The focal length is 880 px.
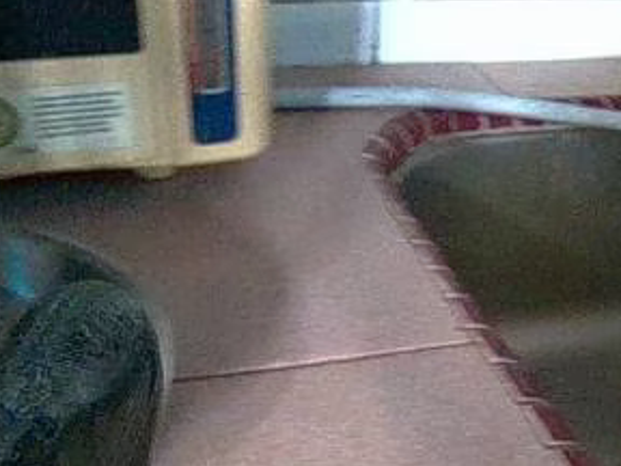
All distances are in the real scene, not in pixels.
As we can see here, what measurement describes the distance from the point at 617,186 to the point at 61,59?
0.312 m

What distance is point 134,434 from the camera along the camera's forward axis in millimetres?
87

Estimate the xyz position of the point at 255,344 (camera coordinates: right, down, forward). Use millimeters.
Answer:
(-17, 35, 273)

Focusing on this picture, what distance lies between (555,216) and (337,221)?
7.15 inches

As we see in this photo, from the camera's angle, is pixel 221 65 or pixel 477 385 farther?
pixel 221 65

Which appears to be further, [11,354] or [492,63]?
[492,63]

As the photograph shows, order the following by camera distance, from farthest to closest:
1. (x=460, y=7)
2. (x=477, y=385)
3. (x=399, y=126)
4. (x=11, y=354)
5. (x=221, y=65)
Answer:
(x=460, y=7), (x=399, y=126), (x=221, y=65), (x=477, y=385), (x=11, y=354)

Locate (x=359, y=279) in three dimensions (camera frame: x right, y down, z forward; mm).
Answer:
(17, 17, 310)

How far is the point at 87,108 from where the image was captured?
31.3cm

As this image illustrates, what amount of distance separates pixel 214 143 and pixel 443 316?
0.110 metres

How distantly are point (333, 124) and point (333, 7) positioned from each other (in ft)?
0.302

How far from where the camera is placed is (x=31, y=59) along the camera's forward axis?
0.980ft

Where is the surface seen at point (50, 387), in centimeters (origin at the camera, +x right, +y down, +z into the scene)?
(-2.3, 1.4, 7.7)

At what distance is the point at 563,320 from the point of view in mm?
502

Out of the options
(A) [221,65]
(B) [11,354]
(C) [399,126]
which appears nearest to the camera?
(B) [11,354]

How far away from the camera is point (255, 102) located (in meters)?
0.337

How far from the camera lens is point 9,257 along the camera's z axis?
0.840 ft

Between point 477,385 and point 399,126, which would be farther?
point 399,126

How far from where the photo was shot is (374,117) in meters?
0.438

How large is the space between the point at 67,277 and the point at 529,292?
309 millimetres

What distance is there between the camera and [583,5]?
529 mm

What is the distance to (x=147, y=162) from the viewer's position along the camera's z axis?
0.330m
